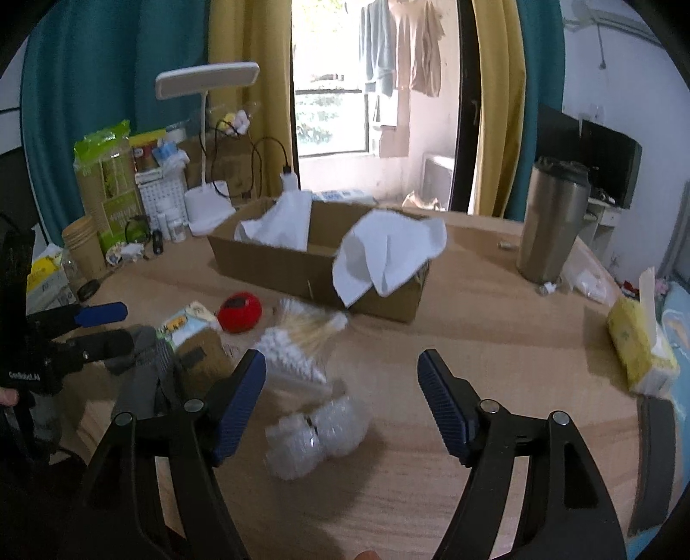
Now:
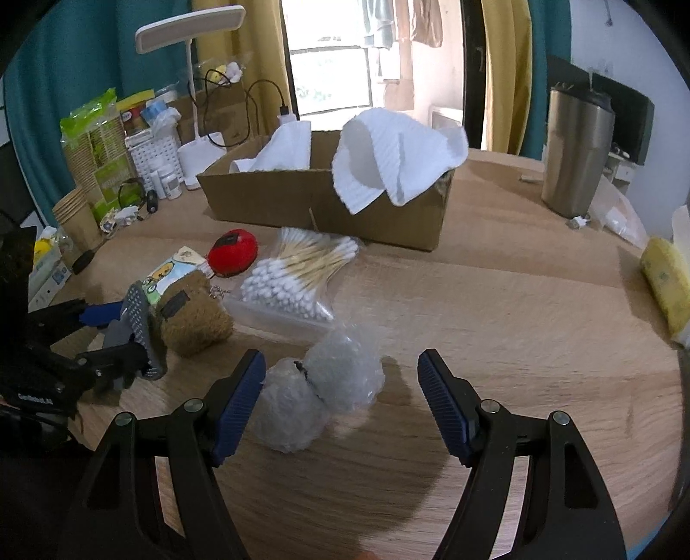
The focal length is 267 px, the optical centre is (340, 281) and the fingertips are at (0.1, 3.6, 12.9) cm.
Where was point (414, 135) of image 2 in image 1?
[400, 232]
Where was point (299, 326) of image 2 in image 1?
[299, 385]
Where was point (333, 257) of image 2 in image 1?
[328, 330]
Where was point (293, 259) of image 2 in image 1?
[295, 330]
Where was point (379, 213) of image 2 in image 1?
[366, 296]
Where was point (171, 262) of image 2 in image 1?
[184, 315]
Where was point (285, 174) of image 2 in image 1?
[289, 253]
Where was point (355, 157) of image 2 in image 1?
[350, 259]
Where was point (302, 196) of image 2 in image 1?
[303, 271]
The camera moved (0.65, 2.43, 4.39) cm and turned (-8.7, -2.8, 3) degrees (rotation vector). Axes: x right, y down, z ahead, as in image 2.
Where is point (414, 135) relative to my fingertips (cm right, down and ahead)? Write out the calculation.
Match in image 1: (400, 232)
Lens distortion: too large to triangulate
Estimated depth ≈ 15.0 cm
Right of the camera ≈ 4.8 cm
Down from the camera ≈ -9.6 cm
Offset = (right, down, depth) - fingertips = (4.8, -9.6, 15.0) - (0.1, 3.6, 12.9) = (4.7, -13.2, 2.1) cm
Is that point where the fingertips would close? no
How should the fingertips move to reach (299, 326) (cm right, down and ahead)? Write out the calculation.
Match in image 1: (299, 385)
Lens distortion: too large to triangulate
Estimated depth ≈ 16.4 cm
Right of the camera = (x - centre x) × depth / focal length = (299 - 340) × 16.4 / 267 = -2.5 cm
Down from the camera = (y - centre y) × depth / focal length = (326 - 281) × 16.4 / 267 = 2.8 cm
Offset = (right, down, depth) - fingertips = (-2.5, 2.8, 16.4) - (0.1, 3.6, 12.9) = (-2.6, -0.8, 3.5) cm
Is that point where the fingertips would close? no
